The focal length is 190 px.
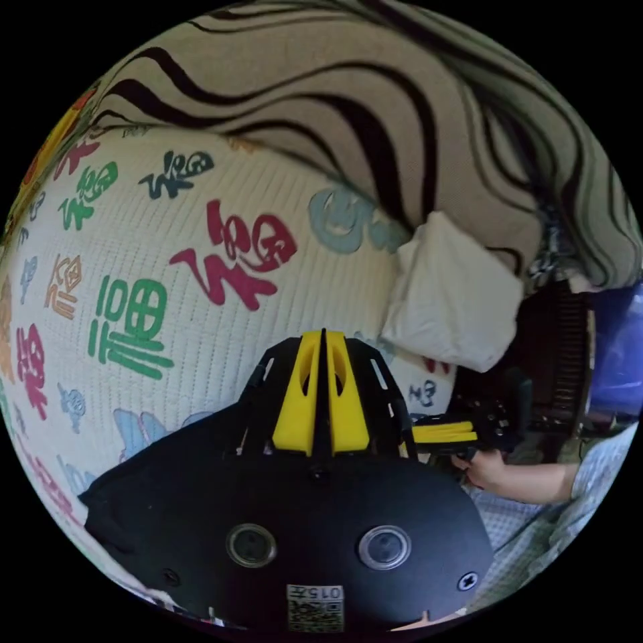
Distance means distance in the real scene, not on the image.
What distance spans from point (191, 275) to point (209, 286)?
0.023 metres

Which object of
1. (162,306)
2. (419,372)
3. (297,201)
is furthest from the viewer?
(419,372)

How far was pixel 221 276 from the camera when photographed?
0.573ft

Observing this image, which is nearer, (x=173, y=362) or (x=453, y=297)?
(x=173, y=362)

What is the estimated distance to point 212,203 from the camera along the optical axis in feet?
0.528

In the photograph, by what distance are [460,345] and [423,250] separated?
6.85 inches

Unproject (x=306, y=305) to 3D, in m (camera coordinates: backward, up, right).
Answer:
(-0.221, 0.027, -0.020)

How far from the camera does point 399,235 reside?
28.6 centimetres

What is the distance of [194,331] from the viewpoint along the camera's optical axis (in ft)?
0.536

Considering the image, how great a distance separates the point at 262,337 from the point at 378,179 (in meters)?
0.250

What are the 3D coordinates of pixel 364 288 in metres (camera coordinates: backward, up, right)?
(-0.259, 0.056, 0.058)

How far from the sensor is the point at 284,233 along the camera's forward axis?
0.204 meters

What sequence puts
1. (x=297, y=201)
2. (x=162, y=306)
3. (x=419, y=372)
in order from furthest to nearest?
1. (x=419, y=372)
2. (x=297, y=201)
3. (x=162, y=306)

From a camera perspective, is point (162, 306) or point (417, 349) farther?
point (417, 349)

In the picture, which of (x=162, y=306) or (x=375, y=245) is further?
(x=375, y=245)

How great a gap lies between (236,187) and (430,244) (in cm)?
25.9

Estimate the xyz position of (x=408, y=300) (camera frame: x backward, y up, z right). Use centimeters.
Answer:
(-23.3, 3.7, 11.3)

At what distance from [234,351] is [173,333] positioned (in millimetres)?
68

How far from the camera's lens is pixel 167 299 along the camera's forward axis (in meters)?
0.149

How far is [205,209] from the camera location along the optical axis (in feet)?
0.518

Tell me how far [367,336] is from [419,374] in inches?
5.92

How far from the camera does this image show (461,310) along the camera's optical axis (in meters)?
0.249

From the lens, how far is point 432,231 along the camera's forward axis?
0.214m
